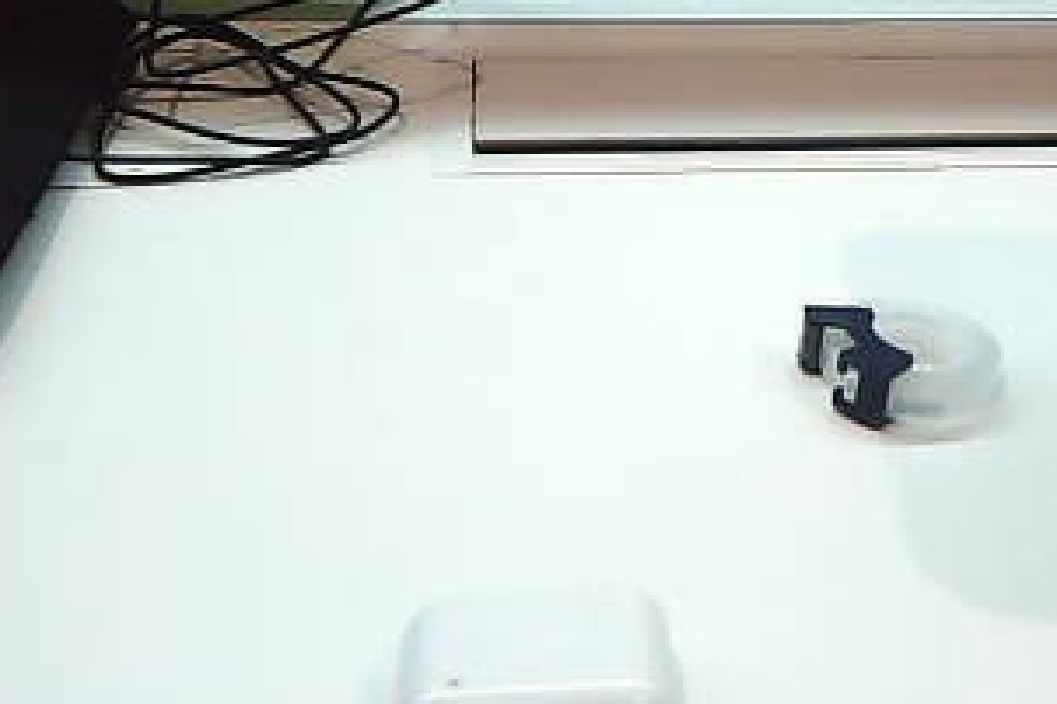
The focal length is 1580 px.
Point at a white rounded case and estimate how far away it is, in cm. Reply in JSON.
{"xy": [537, 684], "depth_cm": 30.3}
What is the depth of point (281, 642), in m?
0.340
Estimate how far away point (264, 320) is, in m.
0.454
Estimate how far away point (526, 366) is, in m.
0.439
